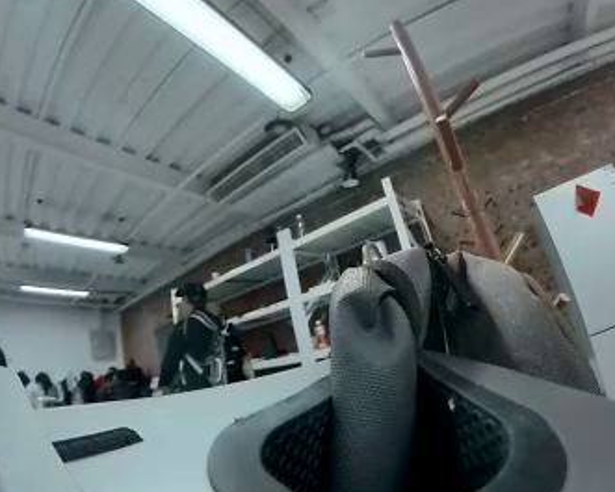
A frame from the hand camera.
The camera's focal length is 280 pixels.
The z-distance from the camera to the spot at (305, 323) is 205 cm.
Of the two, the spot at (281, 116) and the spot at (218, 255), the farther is the spot at (218, 255).
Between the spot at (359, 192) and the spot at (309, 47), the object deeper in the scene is the spot at (359, 192).
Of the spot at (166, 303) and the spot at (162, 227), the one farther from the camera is the spot at (166, 303).
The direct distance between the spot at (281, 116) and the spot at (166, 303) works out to 390 cm.
